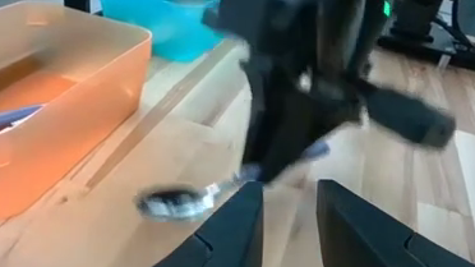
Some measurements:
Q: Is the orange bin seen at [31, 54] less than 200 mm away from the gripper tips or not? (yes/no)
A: No.
